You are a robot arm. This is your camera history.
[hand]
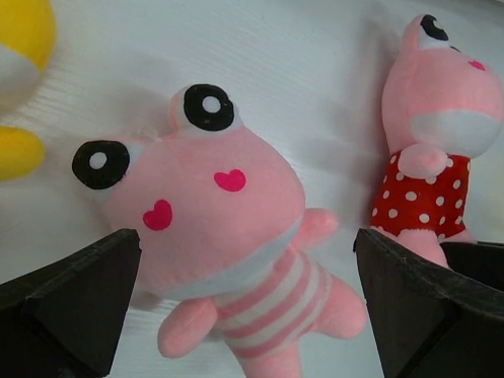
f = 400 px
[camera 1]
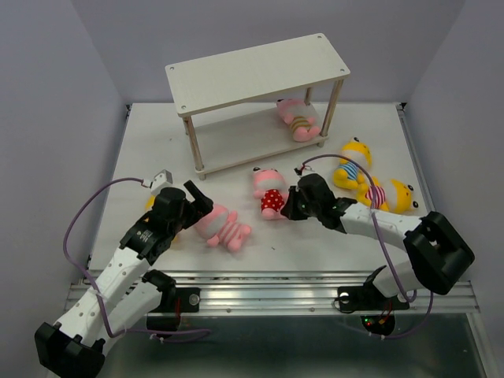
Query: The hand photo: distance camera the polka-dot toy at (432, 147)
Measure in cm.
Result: Roughly 29.1 centimeters.
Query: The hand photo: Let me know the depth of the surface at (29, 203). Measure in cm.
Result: Roughly 22.8 centimeters.
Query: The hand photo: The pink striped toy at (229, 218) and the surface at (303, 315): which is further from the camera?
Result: The surface at (303, 315).
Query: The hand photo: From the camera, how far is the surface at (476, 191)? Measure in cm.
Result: Roughly 44.7 centimeters.
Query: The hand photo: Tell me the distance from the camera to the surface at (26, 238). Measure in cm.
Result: Roughly 22.8 centimeters.
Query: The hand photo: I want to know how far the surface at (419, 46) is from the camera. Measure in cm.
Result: Roughly 31.4 centimeters.
